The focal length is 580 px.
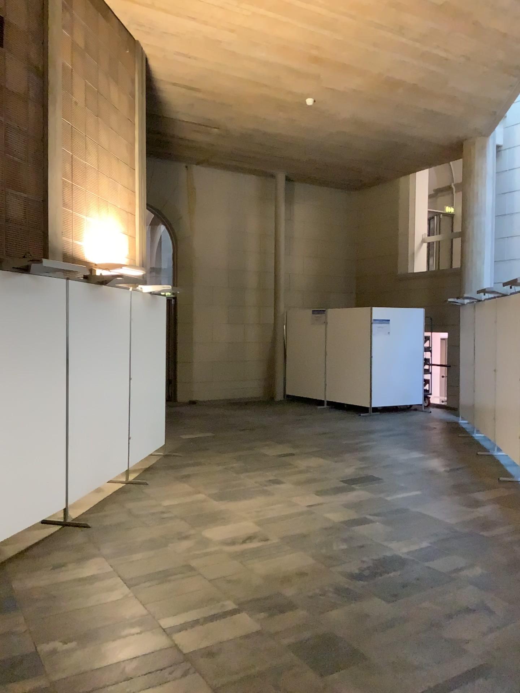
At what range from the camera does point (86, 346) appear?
15.7 ft

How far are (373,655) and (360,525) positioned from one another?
1731 millimetres

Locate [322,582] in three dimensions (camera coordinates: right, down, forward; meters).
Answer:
(0.38, 1.48, 3.50)

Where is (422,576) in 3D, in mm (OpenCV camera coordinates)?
(1017, 1479, 3580)

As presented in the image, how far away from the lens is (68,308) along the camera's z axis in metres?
4.47

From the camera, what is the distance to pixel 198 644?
2811 mm

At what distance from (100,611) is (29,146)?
3.37 meters

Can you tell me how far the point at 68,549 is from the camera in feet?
13.0

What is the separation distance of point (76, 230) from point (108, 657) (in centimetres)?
343

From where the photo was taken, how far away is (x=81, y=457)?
4.74 meters

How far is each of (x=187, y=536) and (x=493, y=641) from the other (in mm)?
2161

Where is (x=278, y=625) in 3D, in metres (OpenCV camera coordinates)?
(0.10, 1.49, 2.99)

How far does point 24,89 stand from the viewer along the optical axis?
4.40 m

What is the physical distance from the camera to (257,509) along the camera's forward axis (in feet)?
15.8

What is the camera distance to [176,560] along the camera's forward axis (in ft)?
12.4

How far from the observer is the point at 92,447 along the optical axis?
4.94m
